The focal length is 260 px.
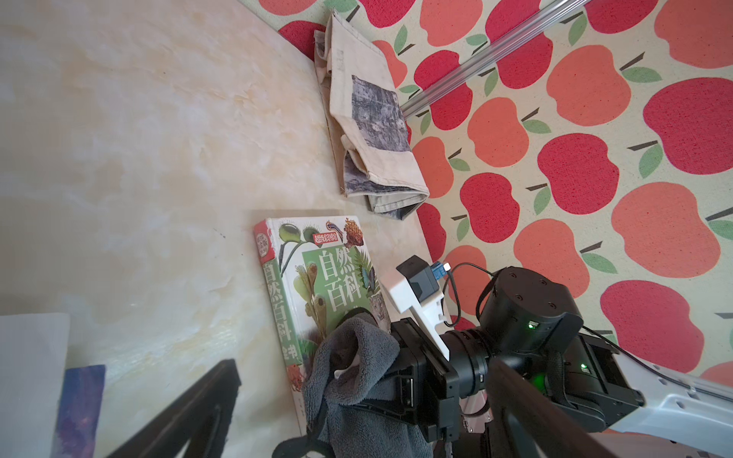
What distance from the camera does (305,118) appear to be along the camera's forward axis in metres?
0.443

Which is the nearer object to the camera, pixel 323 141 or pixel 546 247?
pixel 323 141

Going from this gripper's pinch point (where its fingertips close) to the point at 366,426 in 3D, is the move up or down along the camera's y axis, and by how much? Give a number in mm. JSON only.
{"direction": "down", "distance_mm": 114}

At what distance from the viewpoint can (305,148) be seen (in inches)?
16.30

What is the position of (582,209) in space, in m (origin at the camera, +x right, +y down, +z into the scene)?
(0.522, -0.033, 0.604)

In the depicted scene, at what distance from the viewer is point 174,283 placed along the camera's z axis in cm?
20.7

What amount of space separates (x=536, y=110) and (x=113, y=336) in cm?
86.3

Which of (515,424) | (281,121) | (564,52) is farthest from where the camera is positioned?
(564,52)

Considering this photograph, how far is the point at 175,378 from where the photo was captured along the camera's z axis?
0.613ft

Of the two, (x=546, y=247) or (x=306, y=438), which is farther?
(x=546, y=247)

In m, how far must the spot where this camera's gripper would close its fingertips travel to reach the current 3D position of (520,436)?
0.053

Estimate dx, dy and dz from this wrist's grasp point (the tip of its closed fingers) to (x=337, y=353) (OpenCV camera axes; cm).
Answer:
(-2.4, 6.6, 15.2)

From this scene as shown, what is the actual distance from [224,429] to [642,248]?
2.602 ft

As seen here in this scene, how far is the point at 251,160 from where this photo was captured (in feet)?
1.029

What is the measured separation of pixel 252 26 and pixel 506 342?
0.535 metres

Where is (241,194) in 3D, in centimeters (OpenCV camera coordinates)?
(-13.4, -3.1, 28.6)

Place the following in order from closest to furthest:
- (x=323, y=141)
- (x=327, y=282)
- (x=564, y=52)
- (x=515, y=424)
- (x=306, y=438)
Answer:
(x=515, y=424) → (x=306, y=438) → (x=327, y=282) → (x=323, y=141) → (x=564, y=52)

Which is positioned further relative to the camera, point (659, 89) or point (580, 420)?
point (659, 89)

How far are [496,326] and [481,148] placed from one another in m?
0.607

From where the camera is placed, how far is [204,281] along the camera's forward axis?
0.738 feet

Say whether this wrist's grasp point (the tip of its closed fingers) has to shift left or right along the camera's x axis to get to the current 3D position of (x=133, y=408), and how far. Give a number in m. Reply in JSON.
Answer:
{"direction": "left", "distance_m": 0.147}

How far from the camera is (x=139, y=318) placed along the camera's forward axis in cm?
18.2

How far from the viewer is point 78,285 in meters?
0.163

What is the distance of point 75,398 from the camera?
0.434 ft

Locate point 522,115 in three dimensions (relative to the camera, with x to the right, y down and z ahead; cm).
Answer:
(42.6, -27.2, 68.0)

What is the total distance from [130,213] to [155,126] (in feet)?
0.281

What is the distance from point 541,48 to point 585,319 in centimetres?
64.0
